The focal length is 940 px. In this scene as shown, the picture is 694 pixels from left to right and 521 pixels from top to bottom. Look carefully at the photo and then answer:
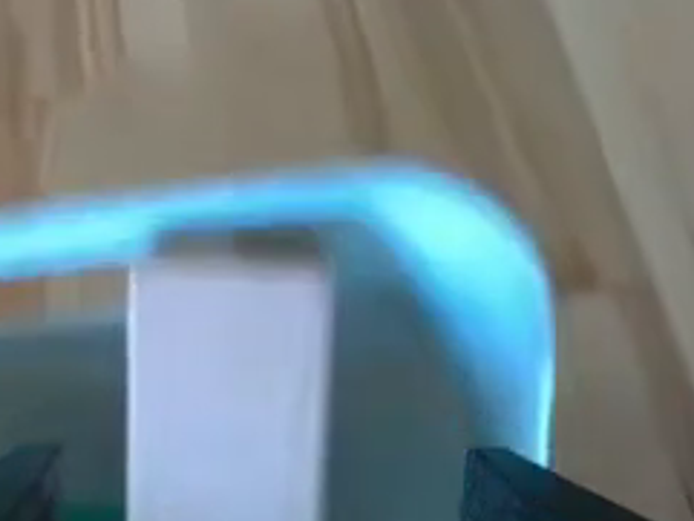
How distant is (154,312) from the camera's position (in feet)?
0.335

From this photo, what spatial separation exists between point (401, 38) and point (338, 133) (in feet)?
0.103

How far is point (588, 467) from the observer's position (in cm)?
19.3

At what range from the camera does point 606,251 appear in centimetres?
21.4

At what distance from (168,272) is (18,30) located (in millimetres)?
181

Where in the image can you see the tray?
(421,223)

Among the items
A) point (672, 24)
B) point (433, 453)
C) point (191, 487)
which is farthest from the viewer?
point (672, 24)

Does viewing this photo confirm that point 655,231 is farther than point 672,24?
No

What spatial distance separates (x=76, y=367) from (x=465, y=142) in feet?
0.344

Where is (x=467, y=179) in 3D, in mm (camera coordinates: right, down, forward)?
(27, -18, 225)

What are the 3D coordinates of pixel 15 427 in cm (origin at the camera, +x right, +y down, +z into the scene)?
(-7.5, 3.8, 20.0)

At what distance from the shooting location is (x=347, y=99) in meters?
0.237

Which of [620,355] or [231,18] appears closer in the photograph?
[620,355]

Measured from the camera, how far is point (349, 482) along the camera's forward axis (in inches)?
7.57

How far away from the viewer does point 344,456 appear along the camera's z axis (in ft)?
0.638

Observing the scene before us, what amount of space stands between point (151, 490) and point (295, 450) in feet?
0.055

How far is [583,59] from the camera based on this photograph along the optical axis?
23.6 cm

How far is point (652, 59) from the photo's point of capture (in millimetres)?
235
